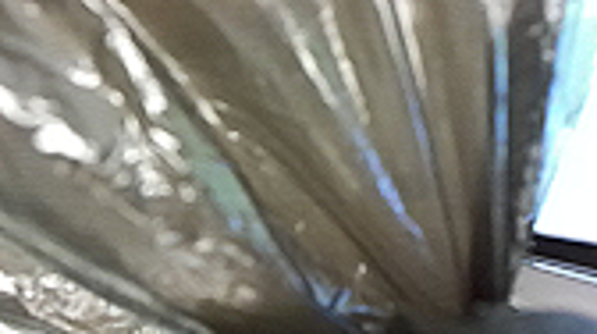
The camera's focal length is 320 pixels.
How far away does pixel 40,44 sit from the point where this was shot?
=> Approx. 8.6 centimeters.
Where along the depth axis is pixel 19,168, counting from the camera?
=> Approx. 8.8 centimeters.
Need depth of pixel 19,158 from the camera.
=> Approx. 8.8 centimeters.
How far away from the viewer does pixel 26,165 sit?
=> Approx. 8.9 centimeters.
